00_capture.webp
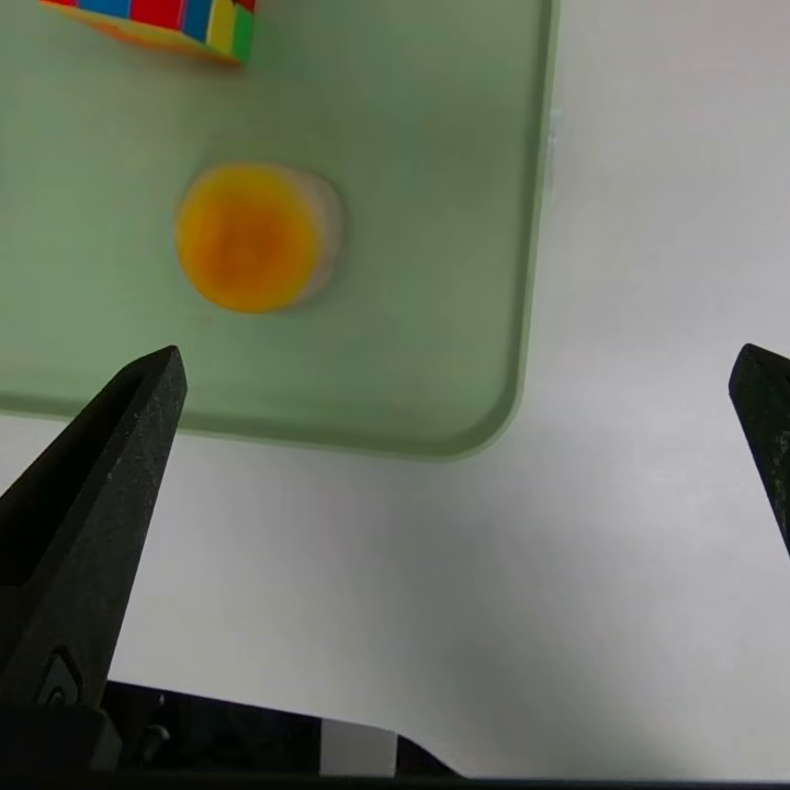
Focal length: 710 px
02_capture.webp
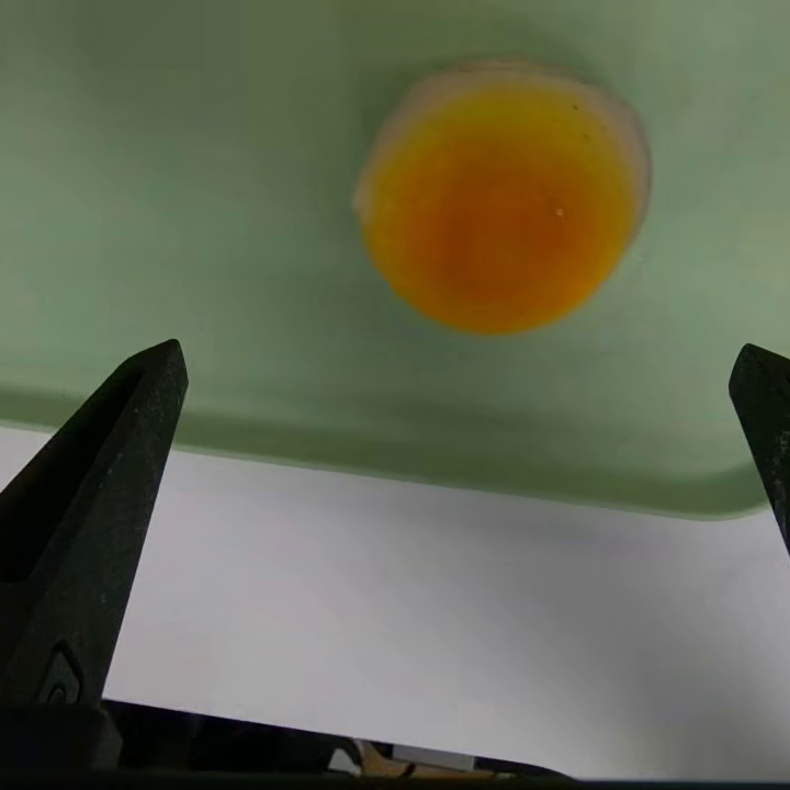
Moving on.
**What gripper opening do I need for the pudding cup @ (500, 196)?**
5.5cm.

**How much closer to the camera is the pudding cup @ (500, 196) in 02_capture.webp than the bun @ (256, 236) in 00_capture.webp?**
11.2cm.

